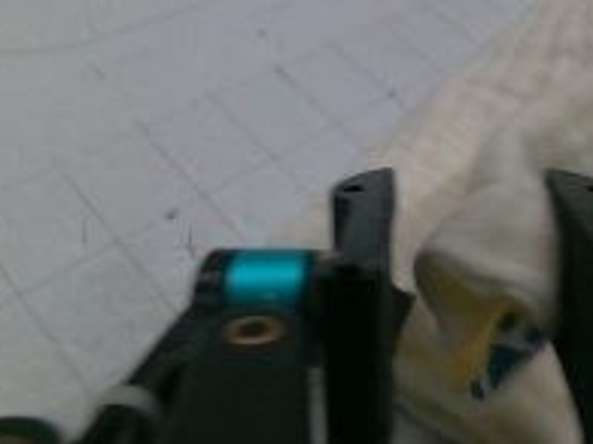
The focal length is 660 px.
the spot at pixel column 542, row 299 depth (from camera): 9 cm
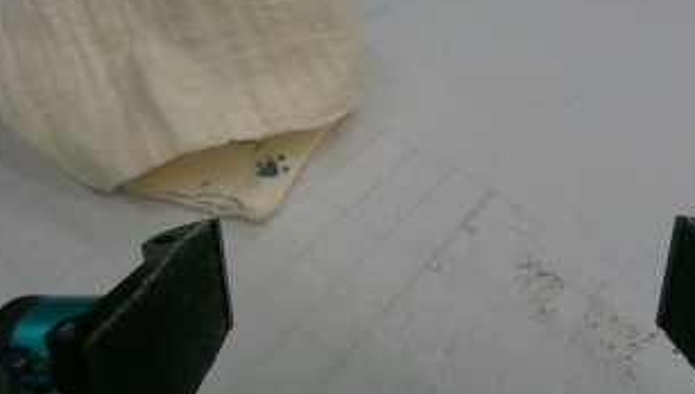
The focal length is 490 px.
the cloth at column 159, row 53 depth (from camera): 20 cm
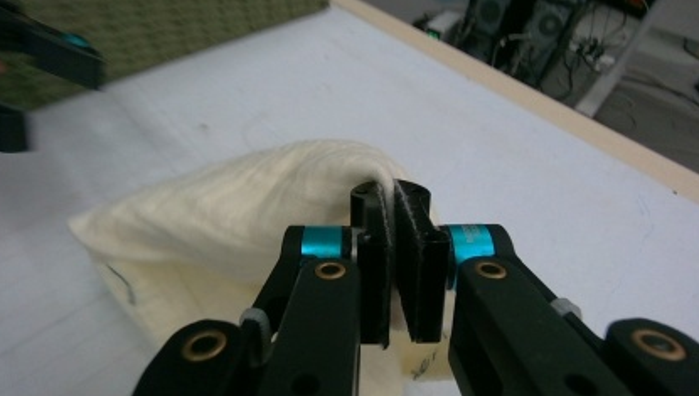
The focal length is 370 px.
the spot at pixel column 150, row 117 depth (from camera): 30 cm
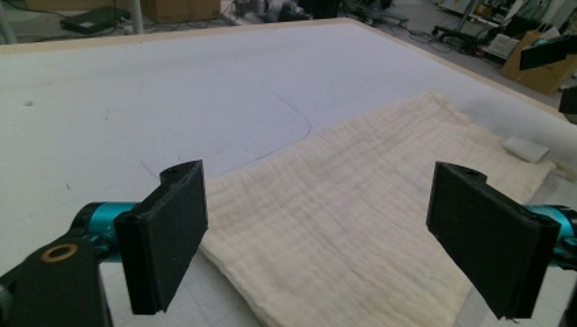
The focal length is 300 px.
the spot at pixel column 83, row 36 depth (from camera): 175 cm
